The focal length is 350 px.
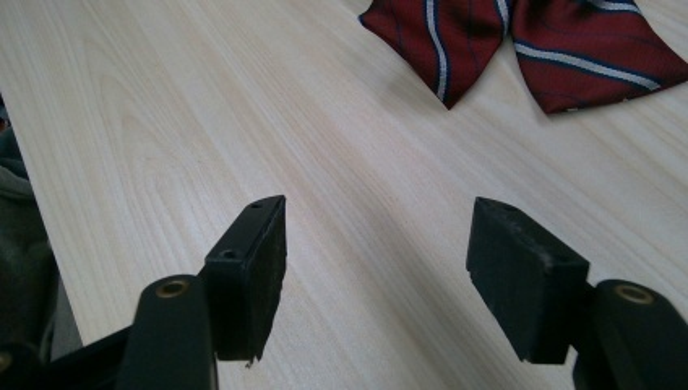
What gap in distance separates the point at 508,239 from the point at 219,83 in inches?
7.29

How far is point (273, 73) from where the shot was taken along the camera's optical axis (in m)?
0.202

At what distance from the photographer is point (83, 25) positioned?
253 millimetres

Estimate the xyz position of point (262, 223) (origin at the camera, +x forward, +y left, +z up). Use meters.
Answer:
(0.085, 0.020, -0.007)

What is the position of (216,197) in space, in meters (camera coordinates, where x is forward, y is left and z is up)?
(0.183, 0.066, -0.001)

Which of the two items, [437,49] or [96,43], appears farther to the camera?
[96,43]

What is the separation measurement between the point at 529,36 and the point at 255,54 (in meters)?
0.148

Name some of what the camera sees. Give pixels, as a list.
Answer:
- striped bow tie [520, 44]

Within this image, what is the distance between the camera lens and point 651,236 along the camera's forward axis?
138 mm

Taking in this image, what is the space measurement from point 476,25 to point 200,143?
15.5 centimetres

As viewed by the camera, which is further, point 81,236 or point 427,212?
point 81,236

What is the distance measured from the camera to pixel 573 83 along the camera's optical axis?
0.158m

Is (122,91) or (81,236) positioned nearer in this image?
(81,236)

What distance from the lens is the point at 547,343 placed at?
2.86 inches

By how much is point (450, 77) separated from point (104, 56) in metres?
0.228

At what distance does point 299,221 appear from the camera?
0.170 metres

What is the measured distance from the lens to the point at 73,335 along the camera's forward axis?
240mm

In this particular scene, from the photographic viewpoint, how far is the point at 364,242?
0.526ft
